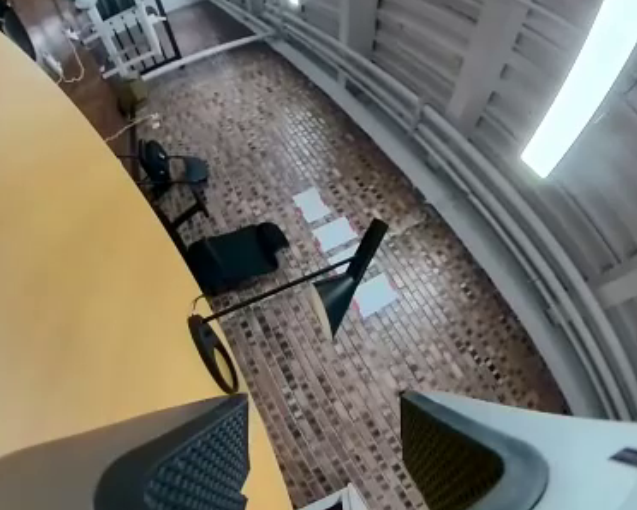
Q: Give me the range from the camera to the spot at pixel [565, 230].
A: 4.9 feet
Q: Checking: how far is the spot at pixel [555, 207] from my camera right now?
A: 5.0 feet
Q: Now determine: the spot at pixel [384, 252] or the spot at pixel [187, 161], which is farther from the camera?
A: the spot at pixel [187, 161]
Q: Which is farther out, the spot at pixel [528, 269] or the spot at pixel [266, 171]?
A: the spot at pixel [266, 171]
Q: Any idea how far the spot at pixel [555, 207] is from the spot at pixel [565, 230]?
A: 0.6 feet
